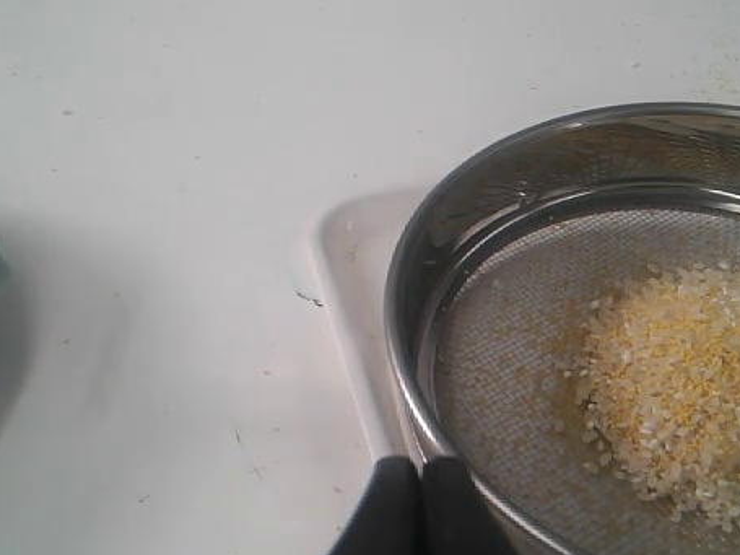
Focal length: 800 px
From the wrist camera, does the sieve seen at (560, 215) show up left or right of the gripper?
right
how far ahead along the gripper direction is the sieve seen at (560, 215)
about 22.8 cm
